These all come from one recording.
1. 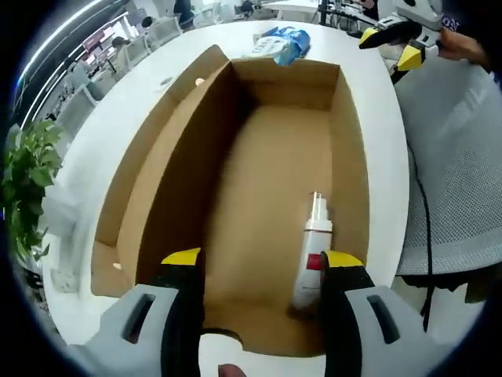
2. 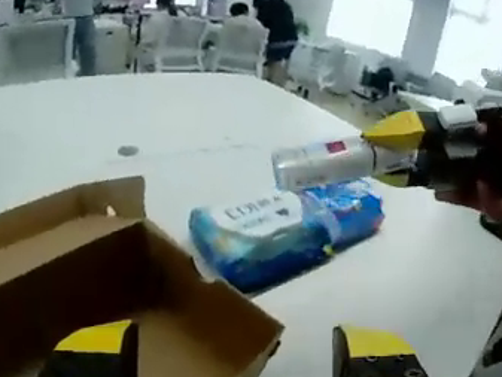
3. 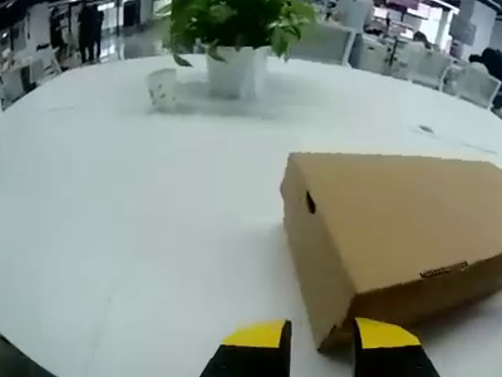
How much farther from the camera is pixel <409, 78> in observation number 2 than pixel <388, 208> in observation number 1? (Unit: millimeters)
4145

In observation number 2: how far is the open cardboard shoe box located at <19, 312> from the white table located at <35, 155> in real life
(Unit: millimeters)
371

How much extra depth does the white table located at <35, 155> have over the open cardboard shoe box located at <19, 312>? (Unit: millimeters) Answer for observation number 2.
272

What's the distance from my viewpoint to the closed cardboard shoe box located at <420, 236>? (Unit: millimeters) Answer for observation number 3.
151

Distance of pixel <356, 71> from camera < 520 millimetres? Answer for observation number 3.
no

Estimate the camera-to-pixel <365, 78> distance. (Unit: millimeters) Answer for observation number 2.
4473

